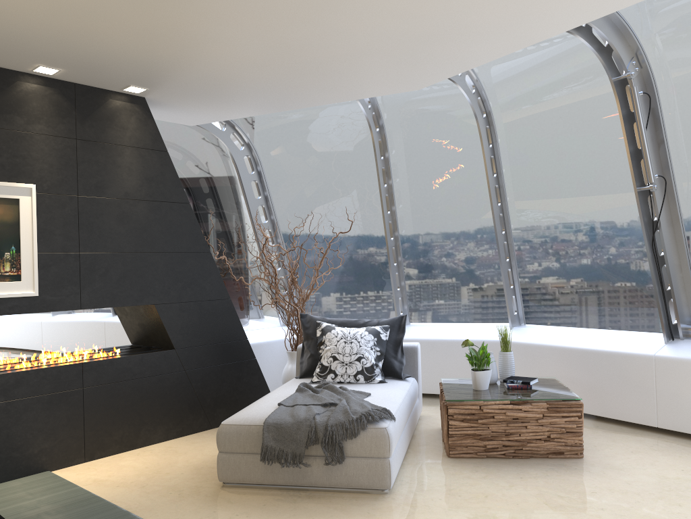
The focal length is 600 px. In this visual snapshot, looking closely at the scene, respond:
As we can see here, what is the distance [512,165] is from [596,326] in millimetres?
1749

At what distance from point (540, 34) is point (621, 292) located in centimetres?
260

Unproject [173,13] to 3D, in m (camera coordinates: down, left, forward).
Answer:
(-1.41, 0.99, 3.45)

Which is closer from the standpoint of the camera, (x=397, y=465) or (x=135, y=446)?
(x=397, y=465)

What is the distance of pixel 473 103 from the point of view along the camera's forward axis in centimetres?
563

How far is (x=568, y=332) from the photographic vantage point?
5.73m

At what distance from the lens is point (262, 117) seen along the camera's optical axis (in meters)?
6.64

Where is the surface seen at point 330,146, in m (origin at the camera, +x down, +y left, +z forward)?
(-1.25, 0.17, 6.68)

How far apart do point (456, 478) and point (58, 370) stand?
2.96 m

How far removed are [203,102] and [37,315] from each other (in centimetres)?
222

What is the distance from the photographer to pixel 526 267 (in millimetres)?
6197

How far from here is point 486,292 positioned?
6528mm

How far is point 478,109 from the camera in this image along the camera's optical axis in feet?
18.8

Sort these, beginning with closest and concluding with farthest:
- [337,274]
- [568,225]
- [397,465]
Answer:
[397,465], [568,225], [337,274]

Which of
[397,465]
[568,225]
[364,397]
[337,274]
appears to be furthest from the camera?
[337,274]

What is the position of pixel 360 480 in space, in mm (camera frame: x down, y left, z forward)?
(1367, -94, 3702)

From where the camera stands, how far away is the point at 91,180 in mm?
4664

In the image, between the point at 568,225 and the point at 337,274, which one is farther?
the point at 337,274

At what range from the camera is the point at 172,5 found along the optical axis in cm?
334

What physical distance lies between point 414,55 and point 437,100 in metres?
1.77

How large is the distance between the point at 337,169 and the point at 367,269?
1.20m

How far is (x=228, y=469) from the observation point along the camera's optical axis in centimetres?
389

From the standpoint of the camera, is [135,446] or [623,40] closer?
[623,40]
